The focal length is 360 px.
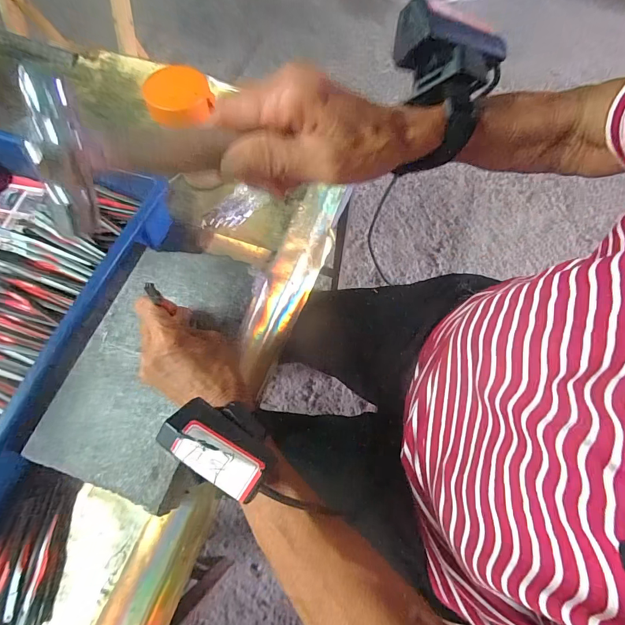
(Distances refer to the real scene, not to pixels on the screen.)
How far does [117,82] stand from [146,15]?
1.39 metres

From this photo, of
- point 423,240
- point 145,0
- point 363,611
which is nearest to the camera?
point 363,611

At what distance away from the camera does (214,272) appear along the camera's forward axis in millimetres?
398

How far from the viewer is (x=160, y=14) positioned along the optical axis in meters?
1.59

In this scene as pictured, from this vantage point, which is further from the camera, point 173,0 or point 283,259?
point 173,0

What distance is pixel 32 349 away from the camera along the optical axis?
37.3 centimetres

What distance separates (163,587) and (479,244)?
3.729 feet

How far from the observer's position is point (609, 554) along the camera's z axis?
156 millimetres

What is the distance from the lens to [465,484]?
0.25m

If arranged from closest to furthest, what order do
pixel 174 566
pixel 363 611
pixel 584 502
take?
1. pixel 584 502
2. pixel 363 611
3. pixel 174 566

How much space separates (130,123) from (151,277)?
1.019 ft

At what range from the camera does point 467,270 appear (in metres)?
1.09

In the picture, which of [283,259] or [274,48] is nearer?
[283,259]

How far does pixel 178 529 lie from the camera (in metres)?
0.36

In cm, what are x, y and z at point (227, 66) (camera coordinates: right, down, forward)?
(-34.5, -100.3, 150.1)

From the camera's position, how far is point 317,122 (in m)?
0.18

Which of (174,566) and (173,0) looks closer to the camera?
(174,566)

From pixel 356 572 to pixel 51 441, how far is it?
0.924 ft

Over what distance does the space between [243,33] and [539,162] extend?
1835 millimetres

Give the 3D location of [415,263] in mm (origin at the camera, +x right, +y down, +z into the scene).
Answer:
(319, -153, 1113)

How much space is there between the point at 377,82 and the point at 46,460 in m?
1.60

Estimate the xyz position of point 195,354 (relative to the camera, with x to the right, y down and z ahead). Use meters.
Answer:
(-0.087, 0.031, 0.274)

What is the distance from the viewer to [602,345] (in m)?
0.20
